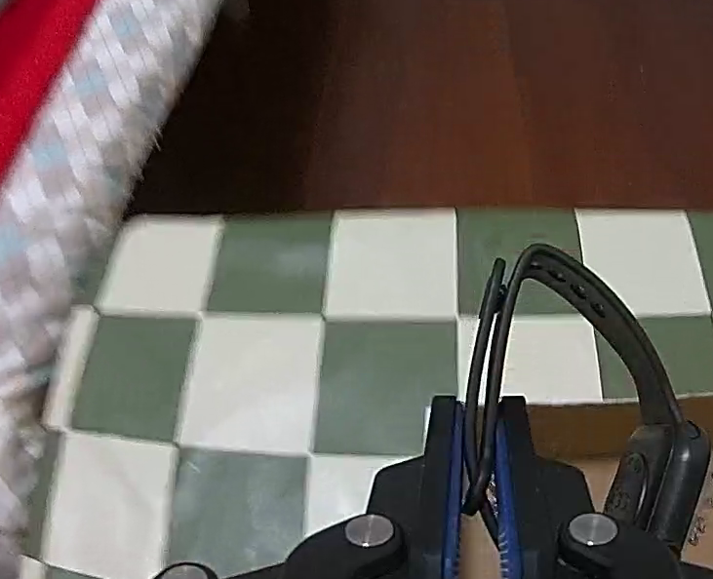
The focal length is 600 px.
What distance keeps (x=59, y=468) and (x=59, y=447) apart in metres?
0.01

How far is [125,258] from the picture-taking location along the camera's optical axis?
1.268 feet

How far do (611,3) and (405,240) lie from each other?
121.6cm

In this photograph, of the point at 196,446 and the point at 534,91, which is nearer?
the point at 196,446

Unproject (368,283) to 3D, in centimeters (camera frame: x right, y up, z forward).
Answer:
(0.7, 0.4, 35.3)

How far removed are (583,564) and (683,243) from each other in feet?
1.08

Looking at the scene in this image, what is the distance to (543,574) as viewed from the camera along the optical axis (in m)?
0.07

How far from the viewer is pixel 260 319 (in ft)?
1.14

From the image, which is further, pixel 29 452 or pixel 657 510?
pixel 29 452

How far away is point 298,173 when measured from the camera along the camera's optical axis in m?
1.02

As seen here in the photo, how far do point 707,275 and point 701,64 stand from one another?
1.04m

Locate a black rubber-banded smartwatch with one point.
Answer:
(650, 443)

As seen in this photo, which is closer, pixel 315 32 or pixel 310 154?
pixel 310 154

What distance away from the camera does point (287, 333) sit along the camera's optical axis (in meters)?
0.34

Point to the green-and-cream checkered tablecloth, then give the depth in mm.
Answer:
[274, 374], 329 mm

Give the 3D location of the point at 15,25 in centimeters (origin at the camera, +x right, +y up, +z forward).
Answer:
(-37.0, 25.9, 50.8)

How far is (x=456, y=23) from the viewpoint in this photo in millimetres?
1210

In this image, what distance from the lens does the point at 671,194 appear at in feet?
2.96

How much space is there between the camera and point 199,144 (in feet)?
3.57
